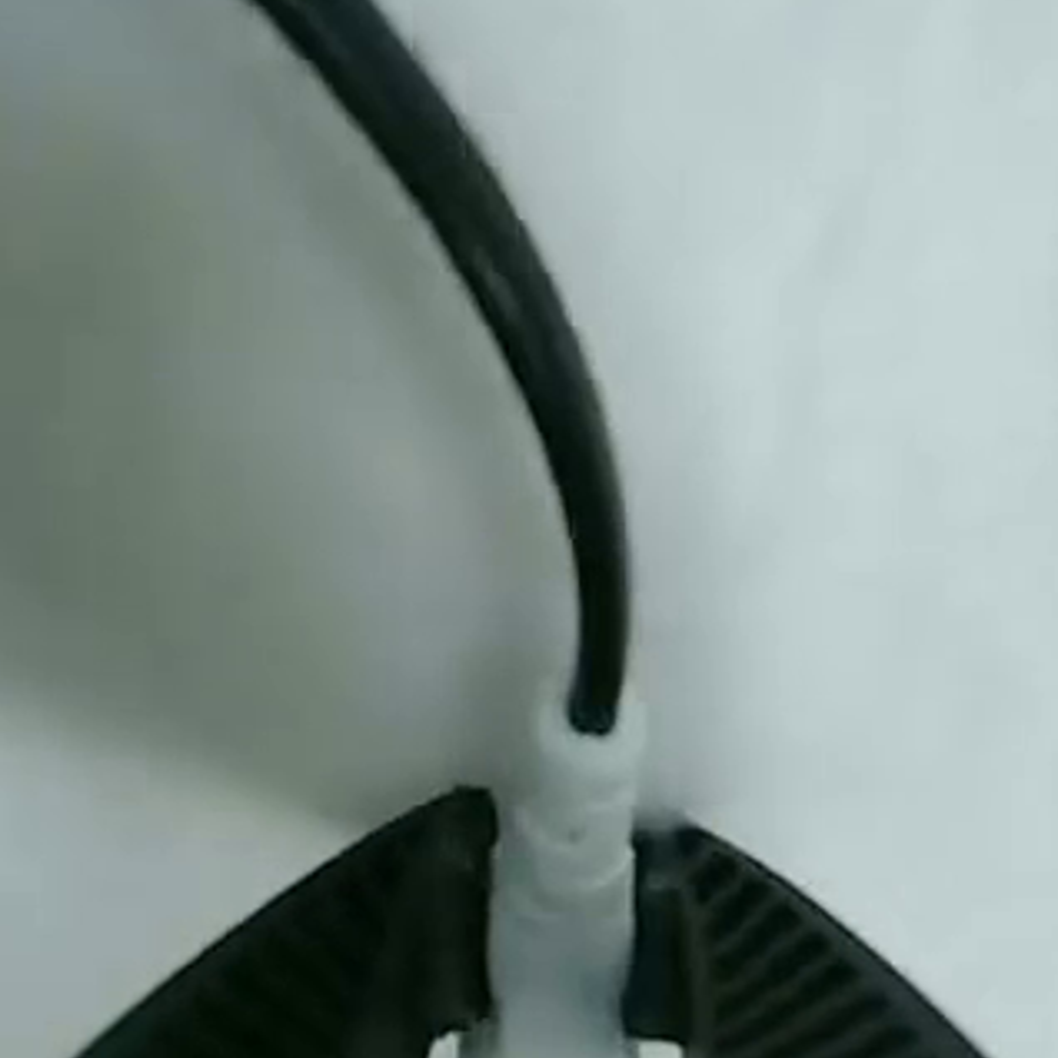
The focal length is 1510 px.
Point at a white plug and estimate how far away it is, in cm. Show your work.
Pixel: (547, 999)
Edge pixels: (486, 941), (633, 944)
Span in the image = √((633 - 486)² + (944 - 941)²) = 147 px
Physical span ≈ 1.2 cm
Depth = focal length × physical span / span in the image = 1510 × 1.2 / 147 = 12.3 cm
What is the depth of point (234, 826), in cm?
13.2
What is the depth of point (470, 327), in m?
0.100
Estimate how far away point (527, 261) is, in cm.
9.3
